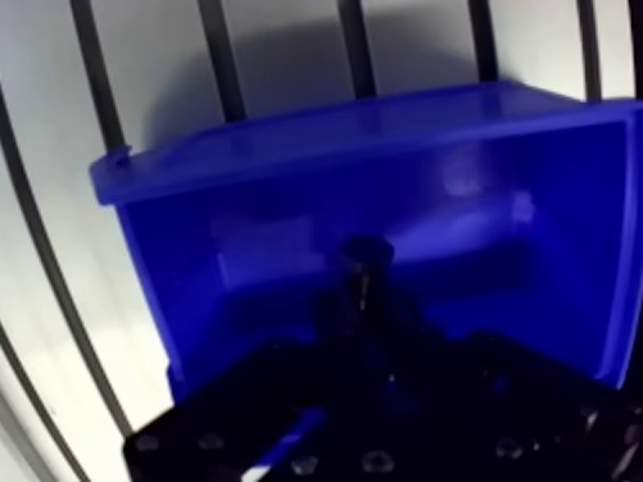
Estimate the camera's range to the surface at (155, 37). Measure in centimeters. Looks like 16.6 cm.
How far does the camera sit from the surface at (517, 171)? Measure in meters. 0.191 m from the camera.
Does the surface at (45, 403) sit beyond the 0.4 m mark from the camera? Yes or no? No.
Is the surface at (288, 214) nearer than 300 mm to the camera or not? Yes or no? Yes.
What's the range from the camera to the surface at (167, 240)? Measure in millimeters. 173 mm or so.
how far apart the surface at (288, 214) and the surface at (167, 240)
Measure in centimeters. The distance is about 4.9 cm.
